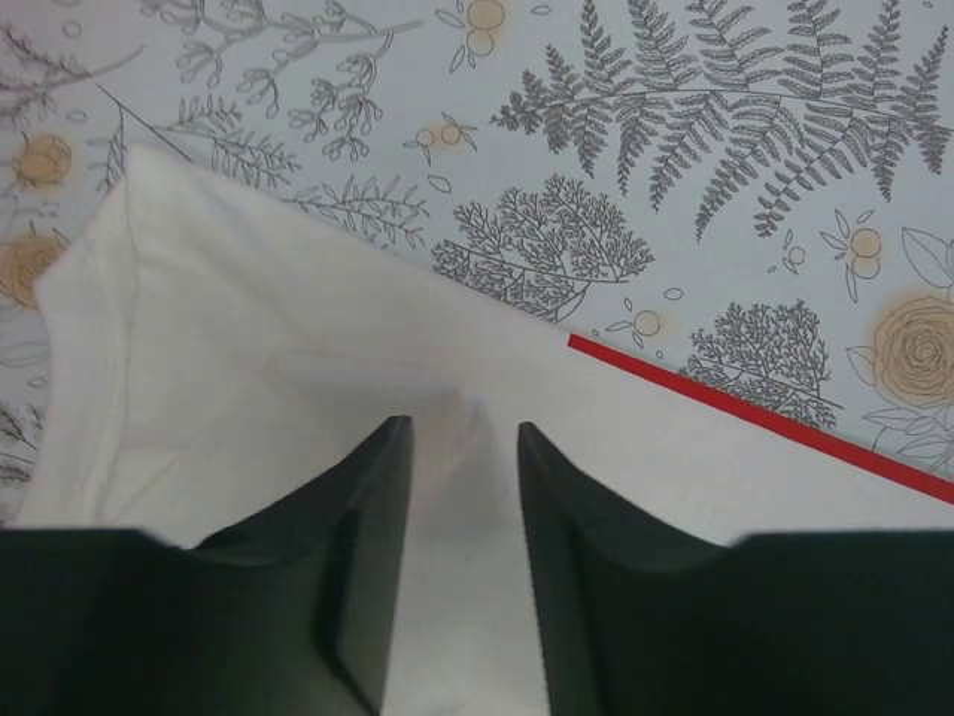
If this photo were printed on thin paper and viewed from the printed side, on which side would the red strip @ (783,425) be: left or right? Answer: right
To keep clear of the red strip @ (783,425), should the operator jog the gripper to the left or right, as seen in the camera image? Answer: left
